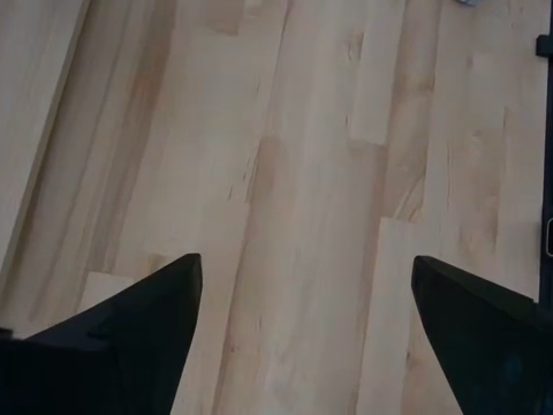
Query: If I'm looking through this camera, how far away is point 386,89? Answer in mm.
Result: 421 millimetres.
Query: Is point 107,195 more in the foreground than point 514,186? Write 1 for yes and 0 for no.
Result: 1
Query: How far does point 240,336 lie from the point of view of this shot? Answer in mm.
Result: 356 millimetres.
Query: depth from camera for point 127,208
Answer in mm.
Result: 360 millimetres.
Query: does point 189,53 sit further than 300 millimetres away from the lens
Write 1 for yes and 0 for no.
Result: 1
